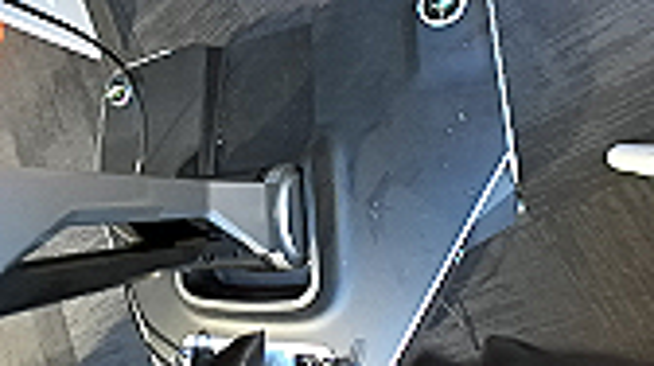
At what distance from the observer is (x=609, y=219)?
54.5cm
